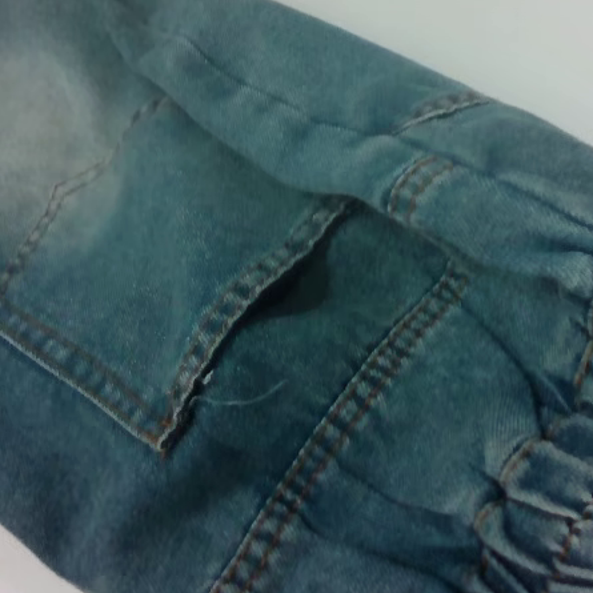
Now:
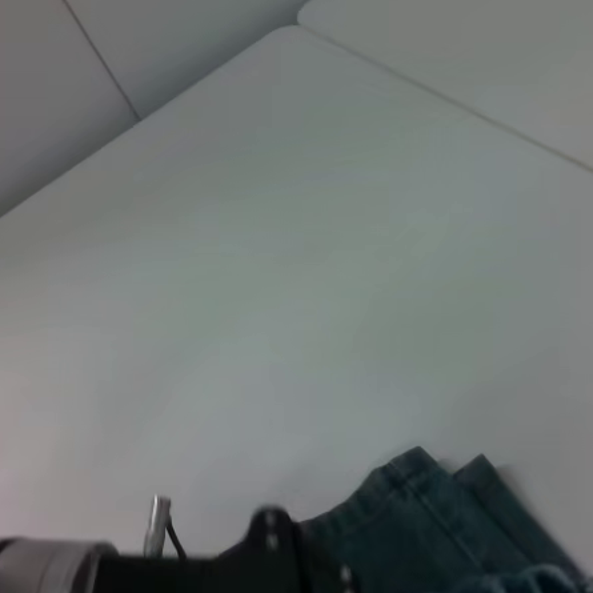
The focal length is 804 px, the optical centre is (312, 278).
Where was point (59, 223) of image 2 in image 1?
out of view
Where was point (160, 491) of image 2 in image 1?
out of view
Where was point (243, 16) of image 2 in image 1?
out of view
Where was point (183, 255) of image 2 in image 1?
out of view
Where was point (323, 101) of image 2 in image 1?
out of view
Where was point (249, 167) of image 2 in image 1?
out of view
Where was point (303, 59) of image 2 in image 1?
out of view
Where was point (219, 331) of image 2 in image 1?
out of view
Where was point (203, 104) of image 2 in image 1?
out of view
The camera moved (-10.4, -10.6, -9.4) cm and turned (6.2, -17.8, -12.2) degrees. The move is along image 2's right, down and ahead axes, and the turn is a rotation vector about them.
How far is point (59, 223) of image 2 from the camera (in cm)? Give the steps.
Same point in image 1: out of view, so can't triangulate
Estimated depth ≈ 78.9 cm
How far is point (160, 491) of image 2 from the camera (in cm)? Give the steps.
Same point in image 1: out of view, so can't triangulate
Estimated depth ≈ 52.8 cm
